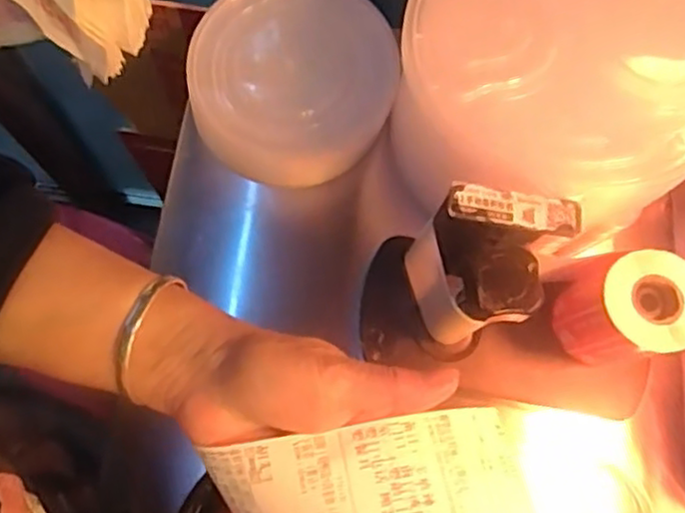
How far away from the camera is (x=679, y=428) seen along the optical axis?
564 mm

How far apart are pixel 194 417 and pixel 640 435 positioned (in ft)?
1.366

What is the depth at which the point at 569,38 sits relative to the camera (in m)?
0.464

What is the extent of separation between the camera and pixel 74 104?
95.0cm

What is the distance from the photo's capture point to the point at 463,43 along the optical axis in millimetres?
455

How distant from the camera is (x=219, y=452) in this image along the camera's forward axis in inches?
12.04

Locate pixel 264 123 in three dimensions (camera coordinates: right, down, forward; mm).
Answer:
(-67, -112, 556)

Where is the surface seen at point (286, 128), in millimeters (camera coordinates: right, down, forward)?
(-49, -107, 553)

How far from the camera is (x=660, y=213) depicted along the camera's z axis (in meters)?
0.619

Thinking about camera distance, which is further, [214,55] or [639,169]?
[214,55]

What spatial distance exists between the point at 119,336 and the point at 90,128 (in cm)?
77.0

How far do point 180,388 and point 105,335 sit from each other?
1.60 inches

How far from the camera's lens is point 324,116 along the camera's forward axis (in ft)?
1.800

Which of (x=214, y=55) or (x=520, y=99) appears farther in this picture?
(x=214, y=55)

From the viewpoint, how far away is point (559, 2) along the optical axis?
0.470 meters

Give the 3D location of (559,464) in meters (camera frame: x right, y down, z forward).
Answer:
(0.163, 0.157, 0.569)

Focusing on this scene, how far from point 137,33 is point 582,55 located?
0.339 meters

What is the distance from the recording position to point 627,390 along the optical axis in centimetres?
52.6

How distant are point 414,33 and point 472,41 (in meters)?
0.038

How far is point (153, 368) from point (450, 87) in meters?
0.261
